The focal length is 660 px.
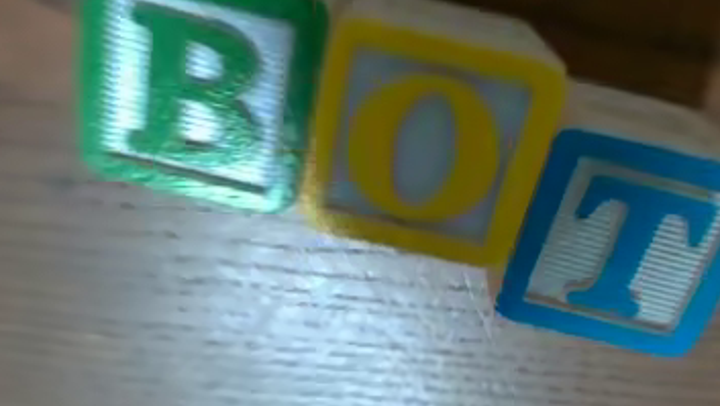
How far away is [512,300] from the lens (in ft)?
0.319

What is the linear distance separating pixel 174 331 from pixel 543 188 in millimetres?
85

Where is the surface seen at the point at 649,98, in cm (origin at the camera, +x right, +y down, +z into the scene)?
(4.8, -1.7, 11.0)

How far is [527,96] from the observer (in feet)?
0.266

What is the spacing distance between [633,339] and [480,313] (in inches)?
1.42

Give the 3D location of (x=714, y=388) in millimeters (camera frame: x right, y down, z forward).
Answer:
(73, 38, 131)

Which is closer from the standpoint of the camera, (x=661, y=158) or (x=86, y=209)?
(x=661, y=158)

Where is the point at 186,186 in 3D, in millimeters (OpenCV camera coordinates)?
(-23, -2, 91)

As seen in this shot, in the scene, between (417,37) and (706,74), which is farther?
(706,74)

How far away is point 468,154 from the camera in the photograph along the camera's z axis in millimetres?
84

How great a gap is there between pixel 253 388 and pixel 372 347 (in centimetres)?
2.9

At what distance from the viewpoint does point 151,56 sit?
84 mm

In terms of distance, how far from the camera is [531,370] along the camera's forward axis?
0.437 ft

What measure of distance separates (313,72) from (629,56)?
55mm

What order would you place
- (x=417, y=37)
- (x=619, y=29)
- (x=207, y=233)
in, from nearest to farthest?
(x=417, y=37) → (x=619, y=29) → (x=207, y=233)

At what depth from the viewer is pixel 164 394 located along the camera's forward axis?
0.145 metres

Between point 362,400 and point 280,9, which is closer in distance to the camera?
point 280,9

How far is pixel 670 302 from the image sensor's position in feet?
0.310

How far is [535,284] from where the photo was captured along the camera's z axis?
0.095 m

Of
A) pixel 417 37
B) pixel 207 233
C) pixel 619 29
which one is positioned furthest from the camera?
pixel 207 233

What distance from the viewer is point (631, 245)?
3.60 inches

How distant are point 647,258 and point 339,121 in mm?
47
